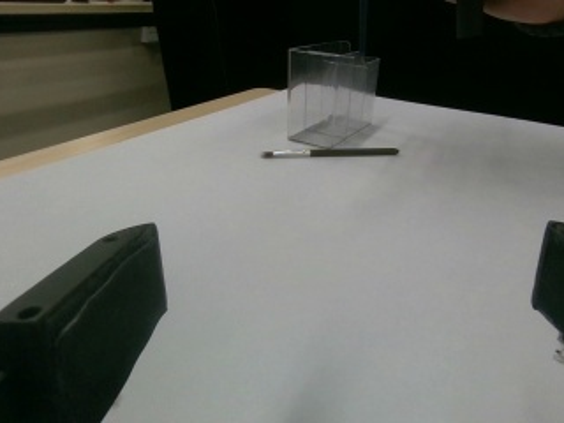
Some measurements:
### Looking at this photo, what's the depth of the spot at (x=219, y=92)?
Somewhere near 60.7 inches.

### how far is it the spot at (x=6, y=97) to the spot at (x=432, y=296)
Looks like 62.3 inches.

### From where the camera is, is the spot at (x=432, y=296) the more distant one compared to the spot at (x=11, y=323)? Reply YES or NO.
YES

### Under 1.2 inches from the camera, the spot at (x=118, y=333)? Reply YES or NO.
NO

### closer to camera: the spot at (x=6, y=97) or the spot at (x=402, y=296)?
The spot at (x=402, y=296), it seems.

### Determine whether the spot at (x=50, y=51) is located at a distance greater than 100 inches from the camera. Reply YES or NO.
NO

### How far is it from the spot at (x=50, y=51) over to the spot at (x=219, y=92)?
The distance is about 23.7 inches.

